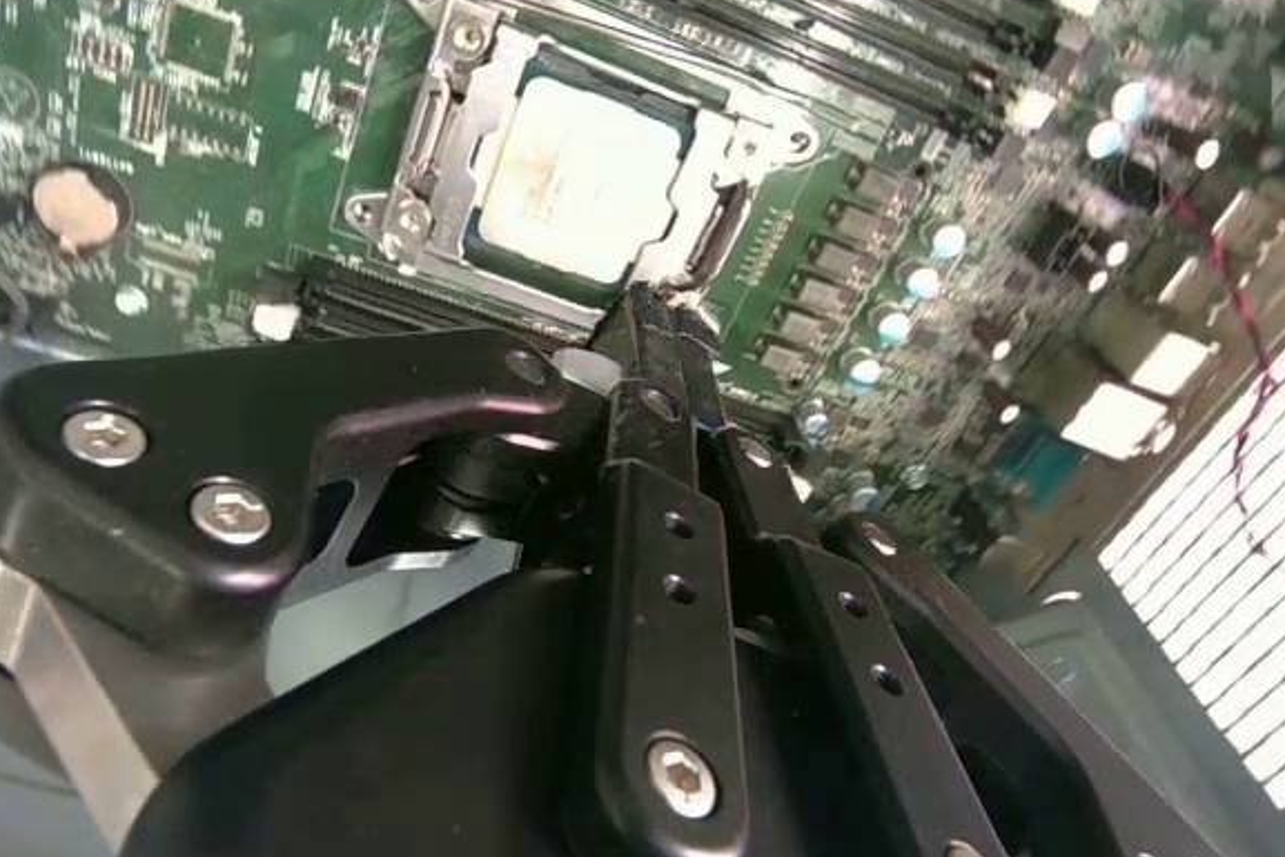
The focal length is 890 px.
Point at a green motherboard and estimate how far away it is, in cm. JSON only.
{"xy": [943, 56], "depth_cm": 20.1}
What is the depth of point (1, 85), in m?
0.205
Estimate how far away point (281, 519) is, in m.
0.071
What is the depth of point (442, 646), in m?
0.073
